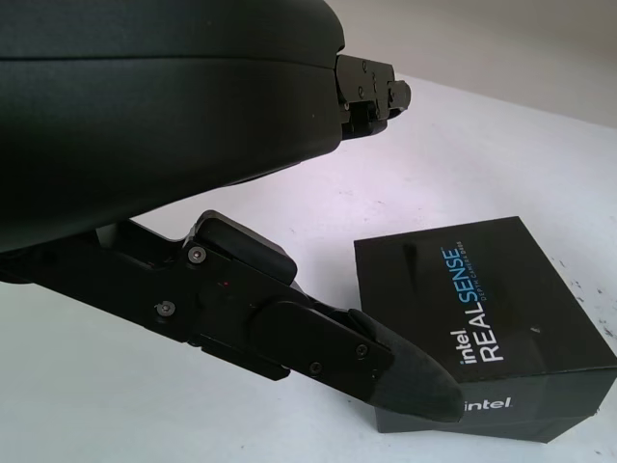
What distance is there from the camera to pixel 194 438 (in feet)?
0.541

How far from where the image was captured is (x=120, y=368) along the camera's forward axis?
7.23 inches

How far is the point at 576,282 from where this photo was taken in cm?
34.0

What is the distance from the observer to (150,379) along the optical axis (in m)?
0.181

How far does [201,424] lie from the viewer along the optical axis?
16.9 cm

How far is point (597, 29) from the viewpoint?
499 millimetres

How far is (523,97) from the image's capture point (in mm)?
589

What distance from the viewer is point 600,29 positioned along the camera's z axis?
0.498 m

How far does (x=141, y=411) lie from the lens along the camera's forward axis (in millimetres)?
171
